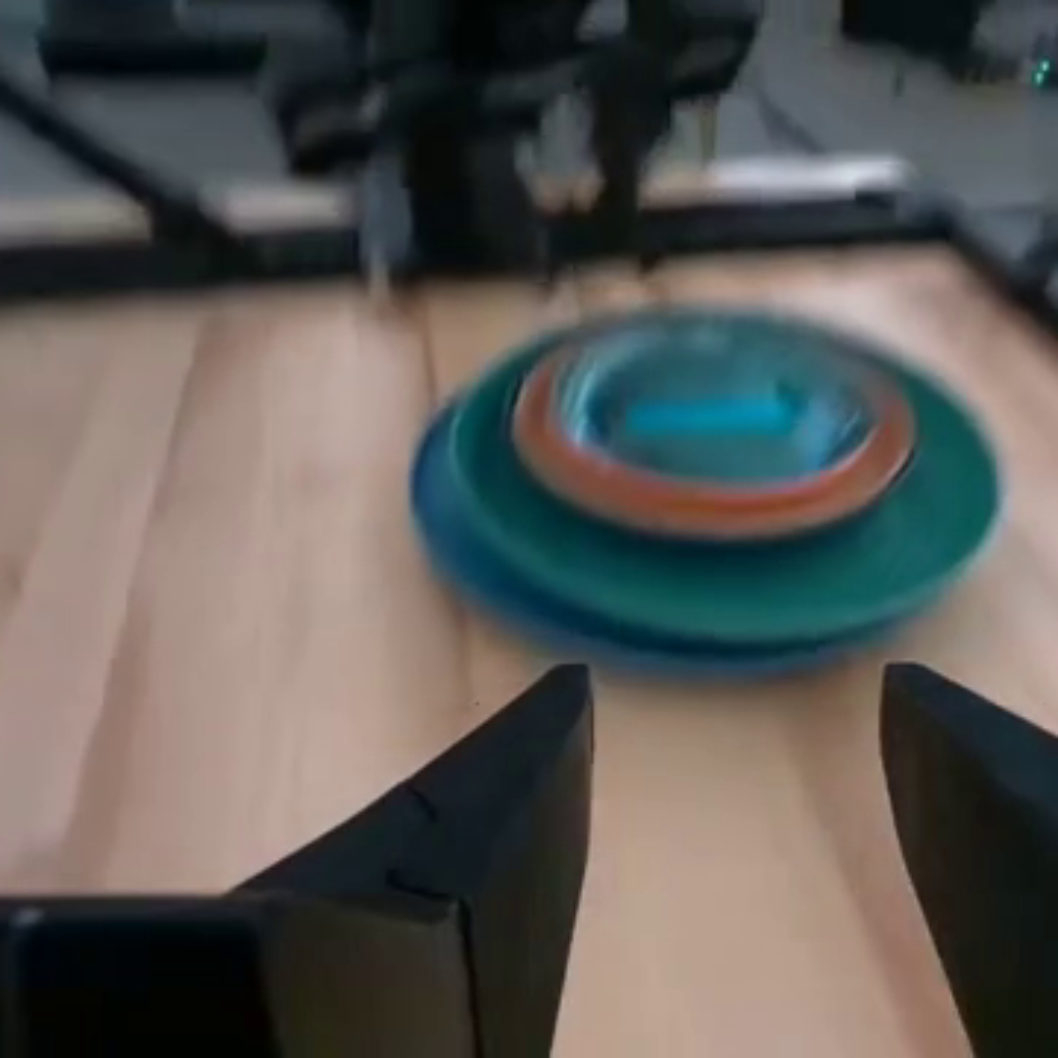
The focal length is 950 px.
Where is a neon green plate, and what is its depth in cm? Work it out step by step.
Pixel: (833, 583)
Opposite edges: (454, 476), (997, 476)
Size in pixels = 997 − 454 = 543 px
Real size ≈ 23.8 cm
Distance = focal length × real size ÷ size in pixels = 950 × 23.8 ÷ 543 = 41.6 cm
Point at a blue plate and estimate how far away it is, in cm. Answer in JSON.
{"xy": [586, 636], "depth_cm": 36.6}
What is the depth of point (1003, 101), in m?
3.675
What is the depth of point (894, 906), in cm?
30.1
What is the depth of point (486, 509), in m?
0.390
